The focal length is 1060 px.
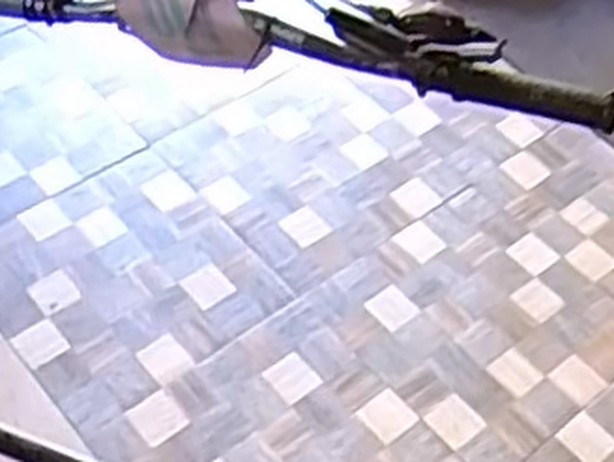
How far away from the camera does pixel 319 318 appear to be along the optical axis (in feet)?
5.271

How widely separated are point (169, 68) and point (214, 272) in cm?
40.7

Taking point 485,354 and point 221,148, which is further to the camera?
point 221,148

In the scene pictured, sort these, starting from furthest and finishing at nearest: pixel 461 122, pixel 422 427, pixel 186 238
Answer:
pixel 461 122 → pixel 186 238 → pixel 422 427

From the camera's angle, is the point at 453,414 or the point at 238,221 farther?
the point at 238,221

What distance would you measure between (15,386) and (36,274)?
201 millimetres

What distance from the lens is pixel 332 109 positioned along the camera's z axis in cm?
185.3

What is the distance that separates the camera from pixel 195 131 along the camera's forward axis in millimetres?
1802

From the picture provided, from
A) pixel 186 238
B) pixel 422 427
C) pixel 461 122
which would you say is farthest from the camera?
pixel 461 122

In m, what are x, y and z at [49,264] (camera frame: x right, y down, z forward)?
(-0.400, 0.053, 1.634)

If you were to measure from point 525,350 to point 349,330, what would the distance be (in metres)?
0.262

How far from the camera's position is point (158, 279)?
163.0 cm

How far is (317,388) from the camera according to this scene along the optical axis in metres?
1.529

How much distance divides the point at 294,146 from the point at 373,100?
183 mm

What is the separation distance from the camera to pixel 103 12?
1032 millimetres

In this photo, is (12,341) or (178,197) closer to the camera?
(12,341)

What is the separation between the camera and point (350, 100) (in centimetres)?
186.1

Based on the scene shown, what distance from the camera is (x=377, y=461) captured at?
1479mm

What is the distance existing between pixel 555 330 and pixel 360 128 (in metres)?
0.480

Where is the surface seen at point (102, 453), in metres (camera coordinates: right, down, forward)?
(-0.275, 0.298, 1.425)

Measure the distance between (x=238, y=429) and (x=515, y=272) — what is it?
1.696 feet

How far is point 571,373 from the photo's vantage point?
1.594 meters

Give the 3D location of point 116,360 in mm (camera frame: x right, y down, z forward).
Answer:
(-275, 187, 1534)
